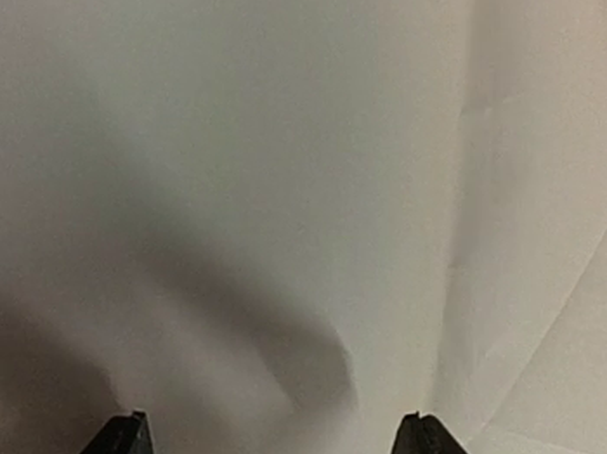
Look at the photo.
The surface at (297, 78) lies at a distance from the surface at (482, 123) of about 47 millimetres.
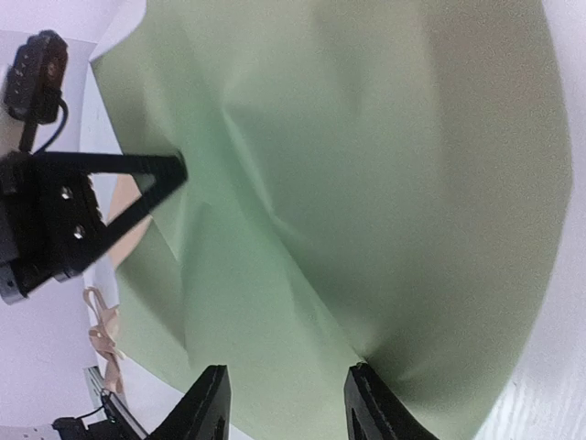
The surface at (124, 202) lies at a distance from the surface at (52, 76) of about 219 millimetres.
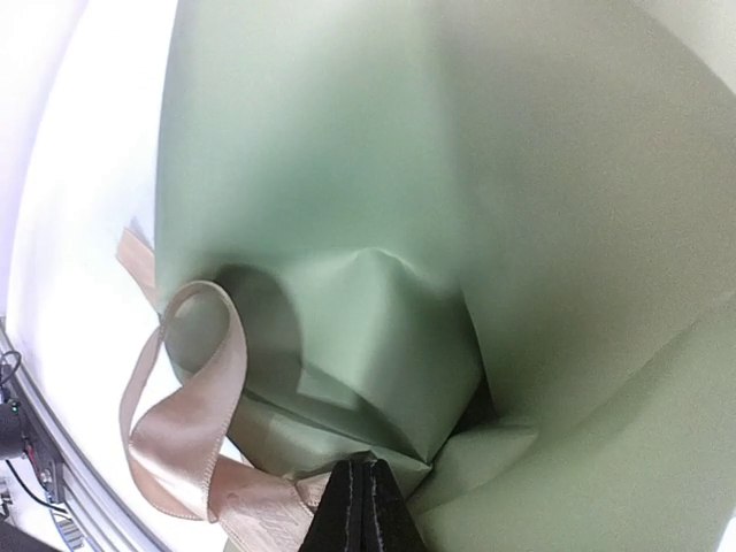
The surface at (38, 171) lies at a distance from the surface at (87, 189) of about 176 millimetres.
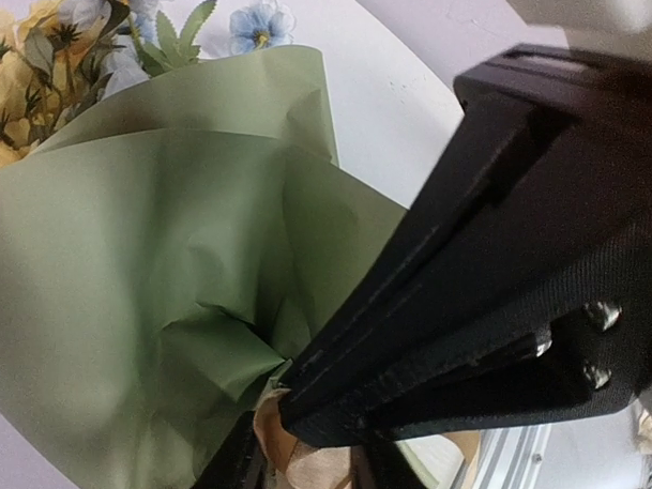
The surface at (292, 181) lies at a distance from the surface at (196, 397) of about 98 millimetres.
